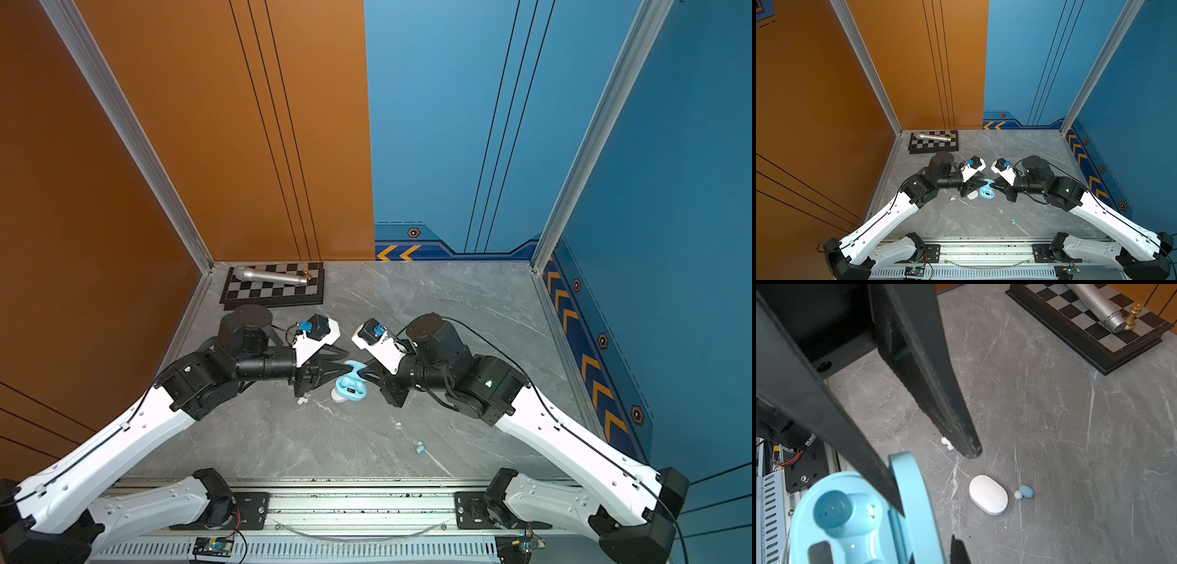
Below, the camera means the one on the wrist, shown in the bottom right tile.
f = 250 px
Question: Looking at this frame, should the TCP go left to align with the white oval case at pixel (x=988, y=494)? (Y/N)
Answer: N

